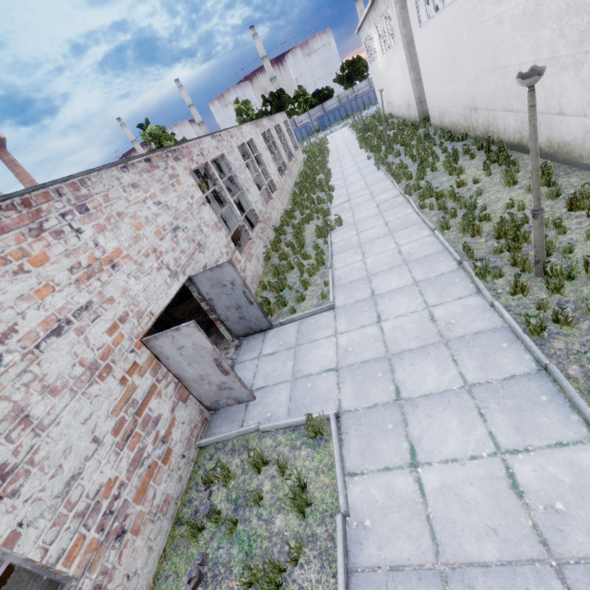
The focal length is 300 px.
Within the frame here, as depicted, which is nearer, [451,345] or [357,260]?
[451,345]

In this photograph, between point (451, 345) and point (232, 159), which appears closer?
point (451, 345)

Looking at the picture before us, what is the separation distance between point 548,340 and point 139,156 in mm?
8555

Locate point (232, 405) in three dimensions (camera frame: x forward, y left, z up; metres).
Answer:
(6.13, 1.29, -2.29)

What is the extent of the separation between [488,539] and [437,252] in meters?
5.94

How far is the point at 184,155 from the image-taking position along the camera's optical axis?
895 centimetres

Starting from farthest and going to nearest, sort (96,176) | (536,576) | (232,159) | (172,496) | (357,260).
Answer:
1. (232,159)
2. (357,260)
3. (96,176)
4. (172,496)
5. (536,576)

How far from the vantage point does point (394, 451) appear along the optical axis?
4121mm

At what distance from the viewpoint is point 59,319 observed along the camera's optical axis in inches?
164

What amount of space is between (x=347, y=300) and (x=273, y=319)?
2196 millimetres

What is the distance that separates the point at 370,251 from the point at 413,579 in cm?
747

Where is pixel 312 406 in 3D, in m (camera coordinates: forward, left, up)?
(5.36, -0.33, -2.02)

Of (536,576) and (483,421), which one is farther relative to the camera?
(483,421)

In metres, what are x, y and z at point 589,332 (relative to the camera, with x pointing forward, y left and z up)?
(4.24, -4.23, -0.54)

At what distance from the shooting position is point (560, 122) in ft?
25.2

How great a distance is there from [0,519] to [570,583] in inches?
215

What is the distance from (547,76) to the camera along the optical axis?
7.62 metres

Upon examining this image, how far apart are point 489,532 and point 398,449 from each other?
1.23m

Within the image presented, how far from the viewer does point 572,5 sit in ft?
20.5

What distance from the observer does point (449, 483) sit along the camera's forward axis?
355 centimetres

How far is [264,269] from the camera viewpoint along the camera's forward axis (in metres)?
11.7

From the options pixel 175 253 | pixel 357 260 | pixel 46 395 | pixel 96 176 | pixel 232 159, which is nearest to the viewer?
pixel 46 395

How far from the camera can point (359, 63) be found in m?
52.3
